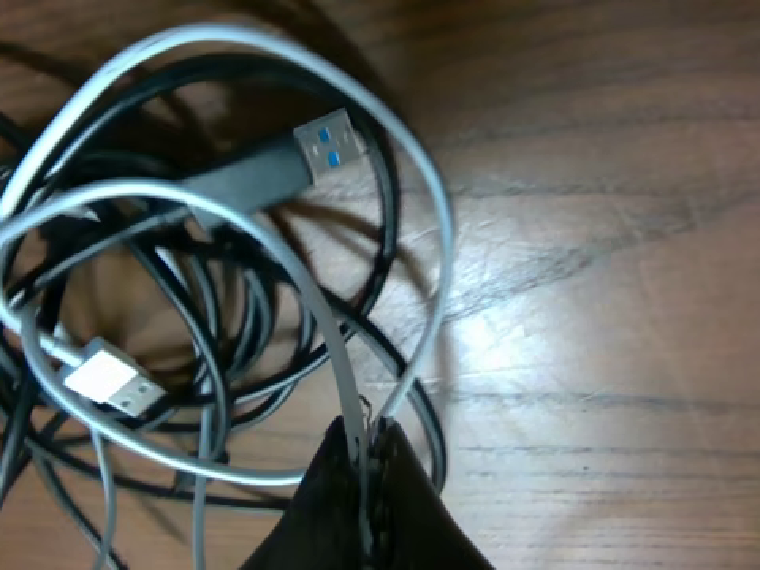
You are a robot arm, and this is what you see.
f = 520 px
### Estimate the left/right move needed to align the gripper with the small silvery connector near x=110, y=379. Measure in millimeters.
From here, 71 mm left.

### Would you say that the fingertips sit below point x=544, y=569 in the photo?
No.

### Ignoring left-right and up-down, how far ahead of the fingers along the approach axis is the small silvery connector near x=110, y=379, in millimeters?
Close to 51 mm.

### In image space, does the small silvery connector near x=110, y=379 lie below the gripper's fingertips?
No.

